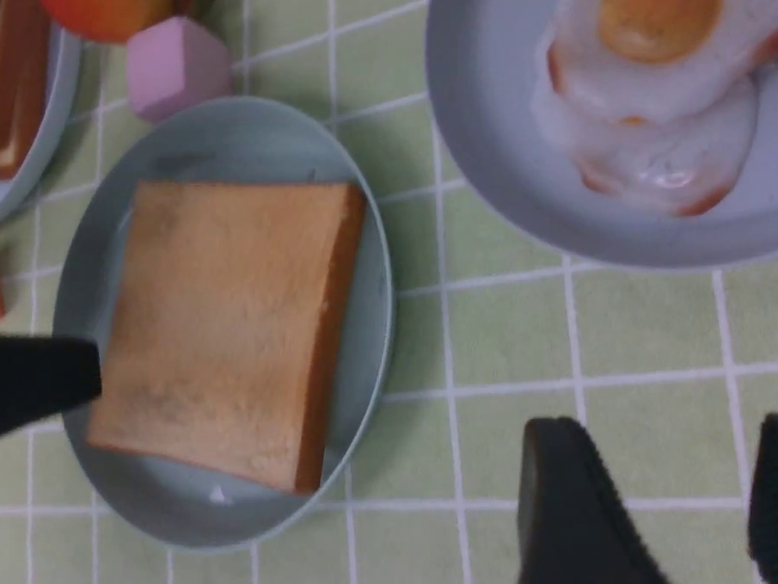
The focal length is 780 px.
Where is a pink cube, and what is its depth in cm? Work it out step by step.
Pixel: (177, 58)
Endpoints: (127, 84), (225, 46)
Apparent size = √((225 - 127)² + (84 - 46)²) = 105 px
True size ≈ 5.0 cm
Depth = focal length × true size / apparent size = 780 × 5.0 / 105 = 37.1 cm
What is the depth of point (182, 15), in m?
0.372
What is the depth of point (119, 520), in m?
0.376
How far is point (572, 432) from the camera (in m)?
0.102
